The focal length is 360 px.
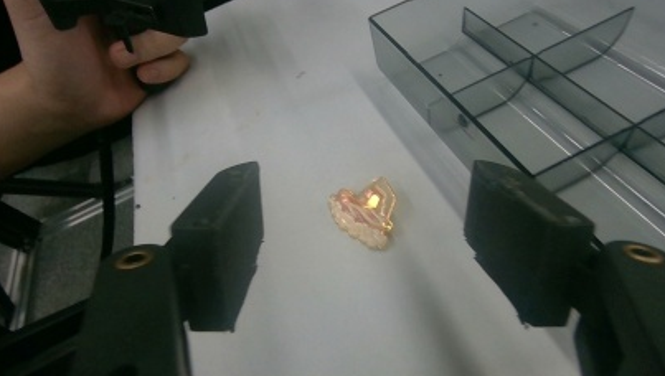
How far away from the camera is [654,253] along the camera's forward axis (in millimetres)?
64

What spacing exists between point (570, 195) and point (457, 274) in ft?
0.207

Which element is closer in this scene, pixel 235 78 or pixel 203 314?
pixel 203 314

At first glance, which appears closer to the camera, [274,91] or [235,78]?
[274,91]

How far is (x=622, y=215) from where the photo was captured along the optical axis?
0.147 m

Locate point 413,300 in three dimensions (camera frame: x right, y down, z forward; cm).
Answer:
(3.4, 4.7, 14.9)

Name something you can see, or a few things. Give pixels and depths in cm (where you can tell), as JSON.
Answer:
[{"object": "clear grey compartment box", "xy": [560, 83]}, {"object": "small gold-coloured ornament", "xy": [365, 208], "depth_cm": 17.1}]

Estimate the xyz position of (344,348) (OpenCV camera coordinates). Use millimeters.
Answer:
(5, 66, 146)

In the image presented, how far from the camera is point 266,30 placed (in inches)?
11.99

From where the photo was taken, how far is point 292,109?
238 mm

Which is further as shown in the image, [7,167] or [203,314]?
[7,167]

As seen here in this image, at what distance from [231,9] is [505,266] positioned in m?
0.346

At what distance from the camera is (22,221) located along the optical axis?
1210 millimetres

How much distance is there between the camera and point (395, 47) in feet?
0.586

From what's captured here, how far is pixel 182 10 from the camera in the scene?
16.8cm

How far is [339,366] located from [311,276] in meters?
0.041

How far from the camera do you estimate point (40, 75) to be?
22.5 centimetres

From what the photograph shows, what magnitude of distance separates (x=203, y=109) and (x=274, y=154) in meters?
0.082
